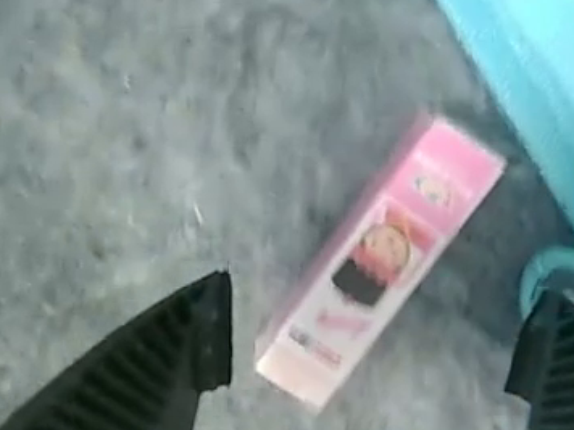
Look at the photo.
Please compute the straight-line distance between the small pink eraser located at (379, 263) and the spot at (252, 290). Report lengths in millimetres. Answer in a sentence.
The distance separating the small pink eraser located at (379, 263) and the spot at (252, 290) is roughly 29 mm.
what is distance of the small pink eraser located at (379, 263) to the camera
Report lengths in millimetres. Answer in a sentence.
In this image, the depth of the small pink eraser located at (379, 263) is roughly 139 mm.
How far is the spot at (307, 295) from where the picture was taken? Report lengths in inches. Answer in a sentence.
In camera coordinates, the spot at (307, 295) has a depth of 5.6 in.
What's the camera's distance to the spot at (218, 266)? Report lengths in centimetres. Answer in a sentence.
In camera coordinates, the spot at (218, 266) has a depth of 15.1 cm.
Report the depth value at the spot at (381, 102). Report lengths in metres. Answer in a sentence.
From the viewpoint of this photo, the spot at (381, 102) is 0.142 m away.
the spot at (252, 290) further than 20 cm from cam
no
